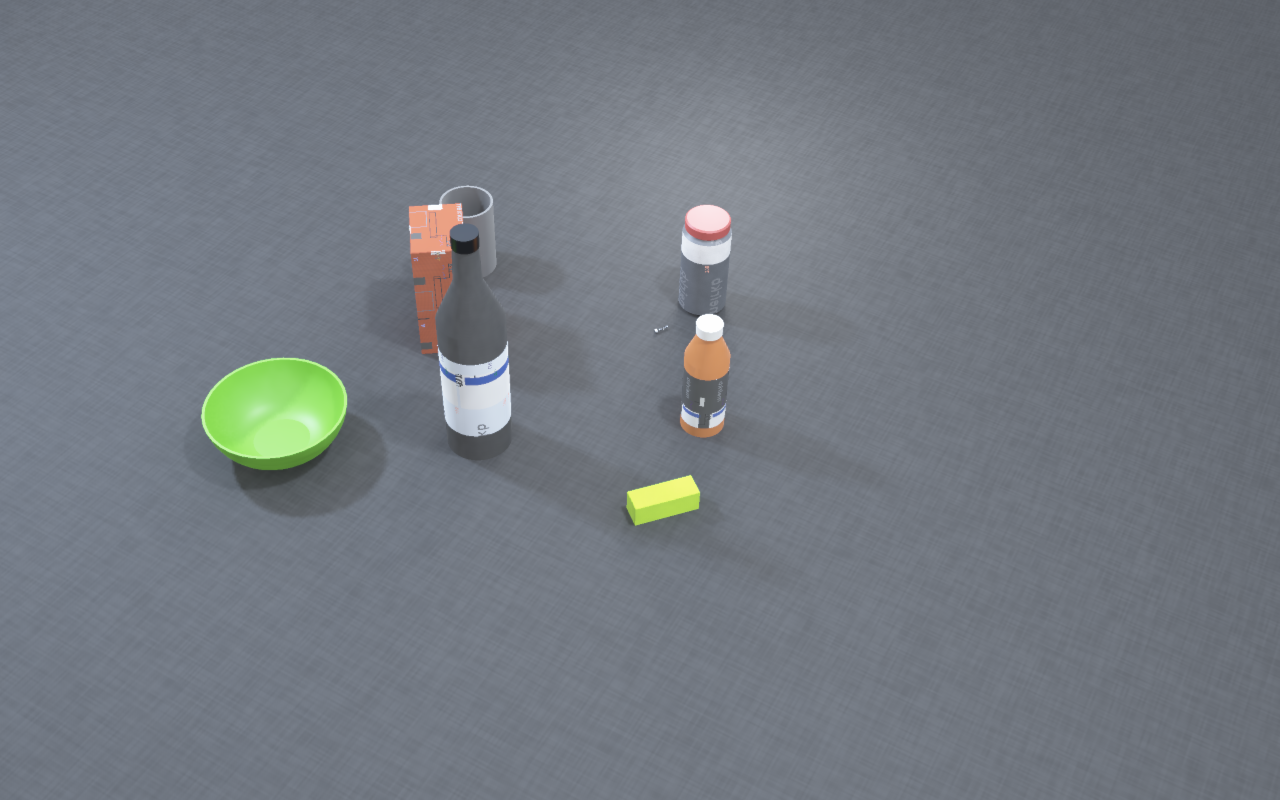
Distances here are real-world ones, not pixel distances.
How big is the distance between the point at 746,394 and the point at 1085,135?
2.581ft

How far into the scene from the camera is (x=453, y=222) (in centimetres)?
168.7

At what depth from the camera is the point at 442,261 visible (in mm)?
1659

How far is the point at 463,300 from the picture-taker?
1.486 metres

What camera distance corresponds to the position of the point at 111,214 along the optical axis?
1.939m

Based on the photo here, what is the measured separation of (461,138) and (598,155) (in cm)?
20.5

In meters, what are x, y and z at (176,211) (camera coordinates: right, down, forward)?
(-0.636, -0.259, 1.948)

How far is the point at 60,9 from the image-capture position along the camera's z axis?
232.0 cm

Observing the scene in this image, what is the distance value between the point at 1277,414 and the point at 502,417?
935 mm

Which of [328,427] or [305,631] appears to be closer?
[305,631]

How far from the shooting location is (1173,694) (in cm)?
143.0

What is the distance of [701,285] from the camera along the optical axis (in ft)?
5.836

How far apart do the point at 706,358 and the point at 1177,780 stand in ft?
2.112

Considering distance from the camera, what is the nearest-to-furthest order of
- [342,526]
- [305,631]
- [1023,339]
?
[305,631]
[342,526]
[1023,339]

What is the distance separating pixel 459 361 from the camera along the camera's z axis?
1525 mm

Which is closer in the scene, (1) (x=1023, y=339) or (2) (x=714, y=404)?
(2) (x=714, y=404)

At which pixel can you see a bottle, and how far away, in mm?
(473, 355), 1518 mm

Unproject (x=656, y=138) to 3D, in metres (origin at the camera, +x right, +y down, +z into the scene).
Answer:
(0.024, -0.387, 2.102)
